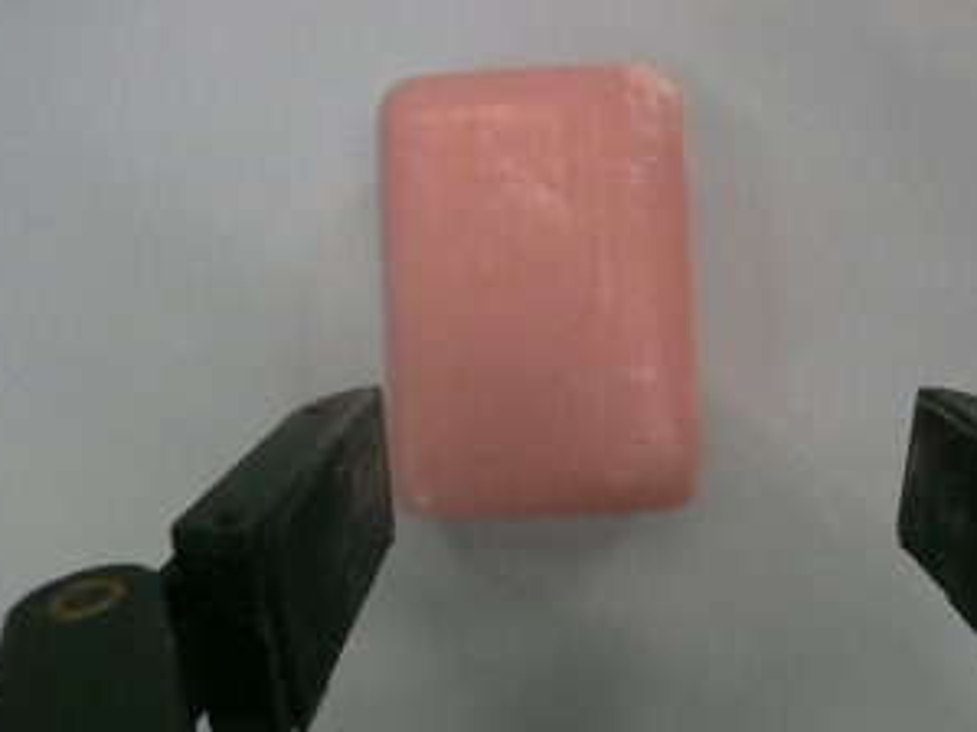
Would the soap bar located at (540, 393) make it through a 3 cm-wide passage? No.
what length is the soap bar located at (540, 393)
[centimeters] 7.3
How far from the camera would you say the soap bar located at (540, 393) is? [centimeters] 11.4
